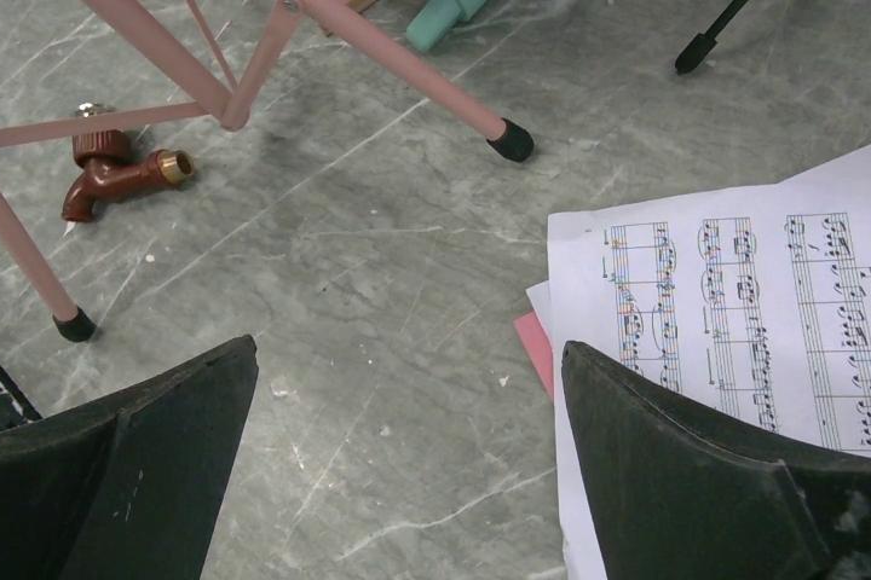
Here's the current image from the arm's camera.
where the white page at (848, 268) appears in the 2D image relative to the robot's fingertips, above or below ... above
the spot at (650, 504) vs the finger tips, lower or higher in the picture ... lower
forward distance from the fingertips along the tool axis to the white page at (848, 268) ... 91 mm
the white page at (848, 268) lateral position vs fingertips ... right by 214 mm
